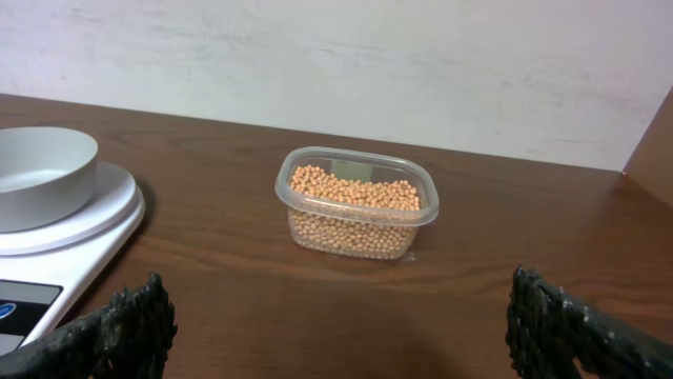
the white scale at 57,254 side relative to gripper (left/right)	left
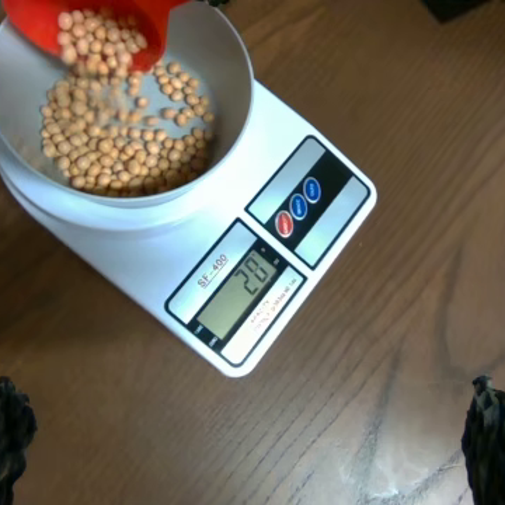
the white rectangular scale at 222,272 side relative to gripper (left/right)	left
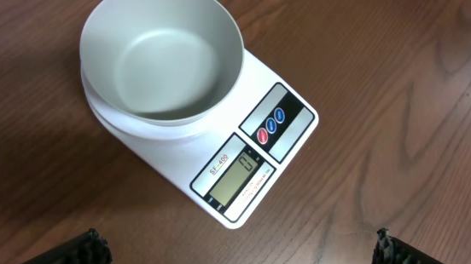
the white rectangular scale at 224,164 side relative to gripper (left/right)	left
